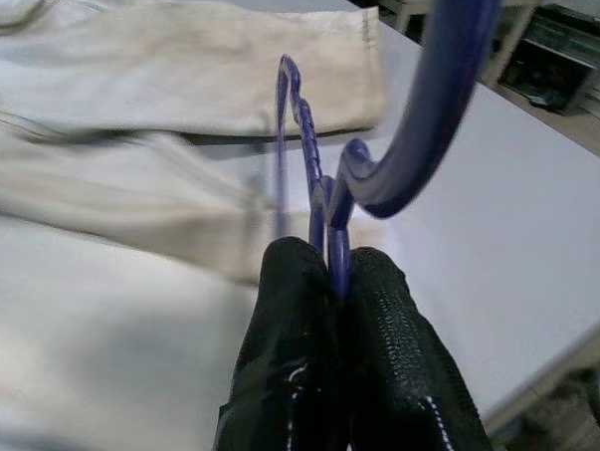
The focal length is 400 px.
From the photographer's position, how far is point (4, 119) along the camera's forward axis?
0.847 feet

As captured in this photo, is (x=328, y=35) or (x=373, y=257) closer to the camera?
(x=373, y=257)

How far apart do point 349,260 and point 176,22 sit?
37.9 centimetres

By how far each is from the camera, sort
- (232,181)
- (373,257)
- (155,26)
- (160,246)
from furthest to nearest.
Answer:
(155,26) → (232,181) → (160,246) → (373,257)

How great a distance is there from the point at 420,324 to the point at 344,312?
0.014 meters

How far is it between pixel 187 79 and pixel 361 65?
0.169 meters

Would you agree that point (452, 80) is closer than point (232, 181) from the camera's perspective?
Yes

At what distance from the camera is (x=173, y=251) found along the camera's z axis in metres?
0.216

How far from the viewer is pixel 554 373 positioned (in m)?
0.208

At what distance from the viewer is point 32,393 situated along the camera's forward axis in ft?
0.514

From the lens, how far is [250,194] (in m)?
0.257

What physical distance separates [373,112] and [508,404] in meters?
0.239

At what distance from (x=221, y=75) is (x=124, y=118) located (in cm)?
9.7

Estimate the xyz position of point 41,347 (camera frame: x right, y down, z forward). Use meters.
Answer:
(-0.110, 0.052, 0.169)

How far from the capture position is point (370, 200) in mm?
61

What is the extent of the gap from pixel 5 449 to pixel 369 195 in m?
0.165

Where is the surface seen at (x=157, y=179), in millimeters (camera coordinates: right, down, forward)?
(-90, -29, 254)

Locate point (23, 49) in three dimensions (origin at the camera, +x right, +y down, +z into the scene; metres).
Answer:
(-0.215, -0.137, 0.310)

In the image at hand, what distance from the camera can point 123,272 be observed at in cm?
20.1

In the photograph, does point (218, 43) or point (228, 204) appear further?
point (218, 43)

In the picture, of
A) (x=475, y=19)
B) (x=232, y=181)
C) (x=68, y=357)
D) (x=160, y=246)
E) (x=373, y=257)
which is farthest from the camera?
(x=232, y=181)

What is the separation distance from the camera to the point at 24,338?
171 millimetres

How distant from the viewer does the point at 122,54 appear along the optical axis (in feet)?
1.074
